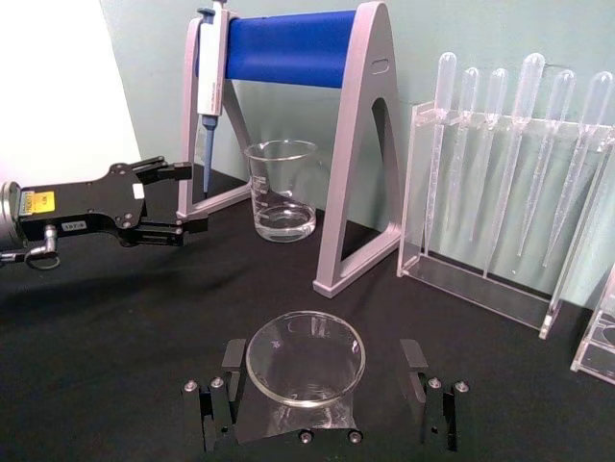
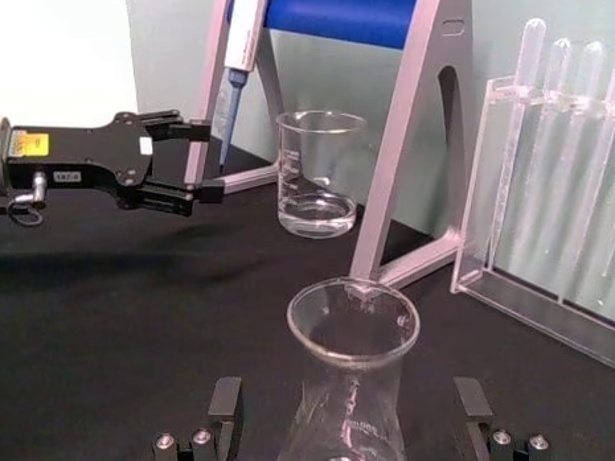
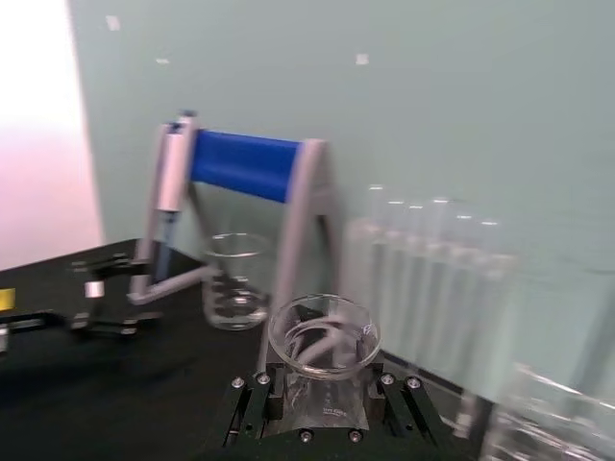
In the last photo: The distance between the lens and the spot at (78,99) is 93.3 centimetres.
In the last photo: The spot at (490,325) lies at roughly 39.8 centimetres from the camera.
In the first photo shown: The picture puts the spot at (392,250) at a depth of 46.8 centimetres.
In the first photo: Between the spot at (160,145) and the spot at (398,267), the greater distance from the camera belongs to the spot at (160,145).
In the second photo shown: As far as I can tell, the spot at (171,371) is 35.7 centimetres from the camera.
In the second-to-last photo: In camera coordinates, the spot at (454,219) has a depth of 51.0 centimetres.
